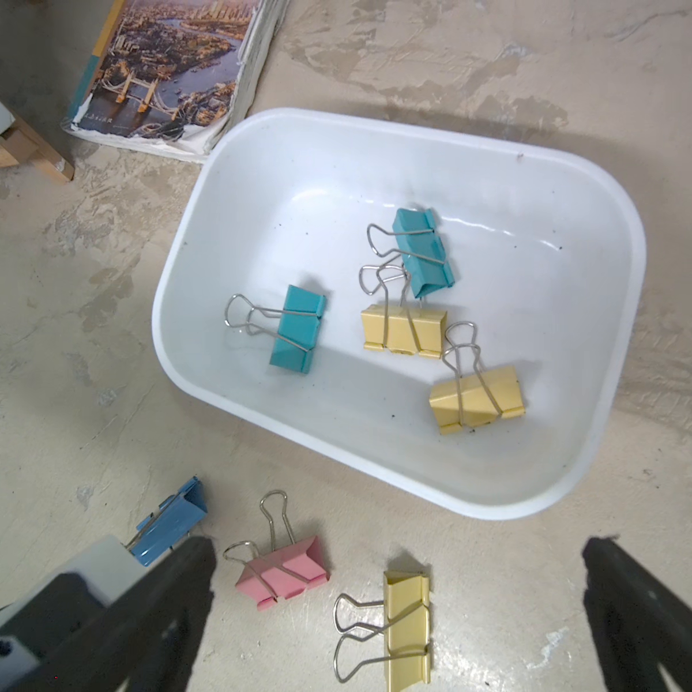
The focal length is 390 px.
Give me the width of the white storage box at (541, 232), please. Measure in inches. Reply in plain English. The real width of the white storage box at (541, 232) is roughly 6.5 inches.
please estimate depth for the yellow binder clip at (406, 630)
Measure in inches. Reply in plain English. From the look of it, the yellow binder clip at (406, 630) is 8.6 inches from the camera.
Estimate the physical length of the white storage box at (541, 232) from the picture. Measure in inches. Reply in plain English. The object referred to as the white storage box at (541, 232) is roughly 9.8 inches long.
